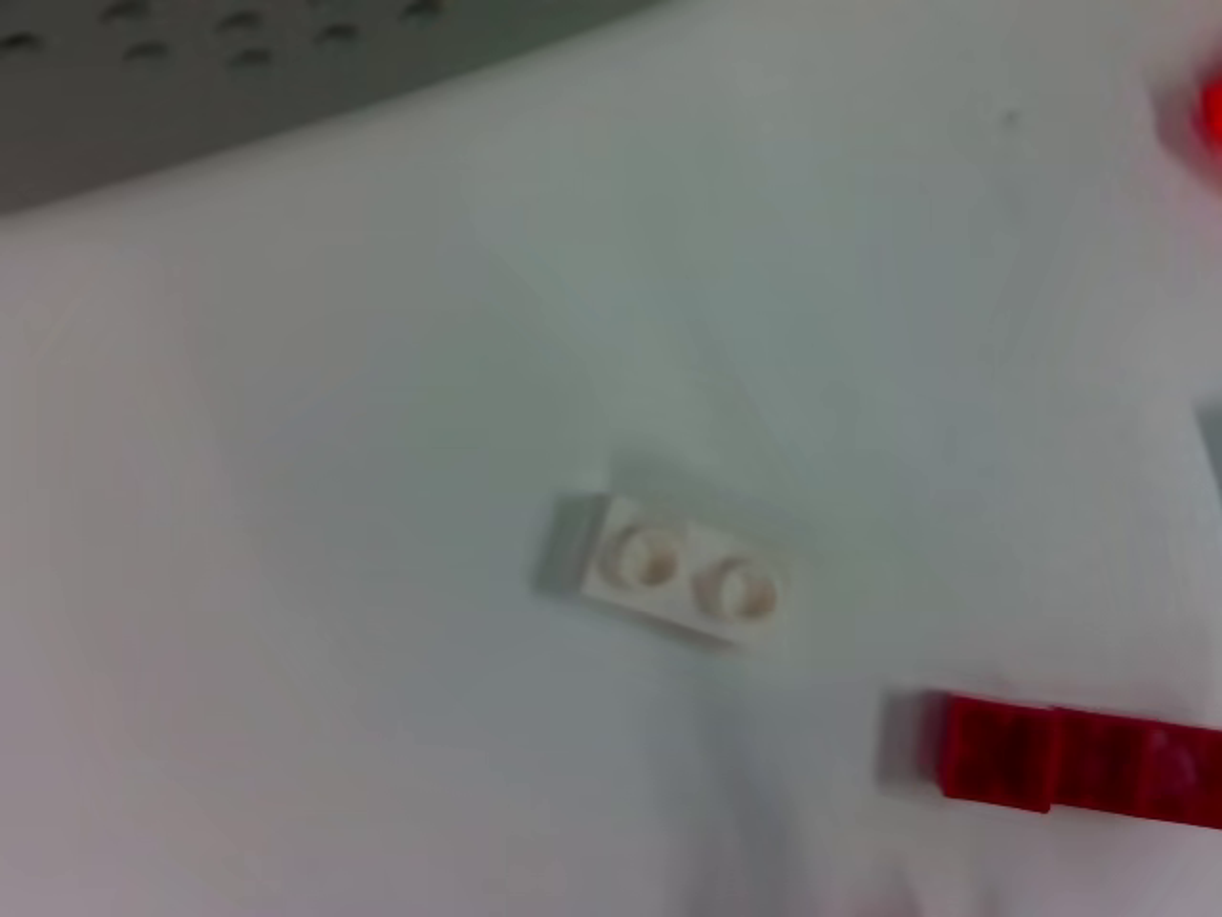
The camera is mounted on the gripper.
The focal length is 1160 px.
**Question:** What distance separates the dark red block located at (999,746) from the camera (inches)? Digits only.
**Answer:** 7.3

**Question:** Not the length, the width: how wide is the dark red block located at (999,746) (inches)? Digits only.
**Answer:** 0.7

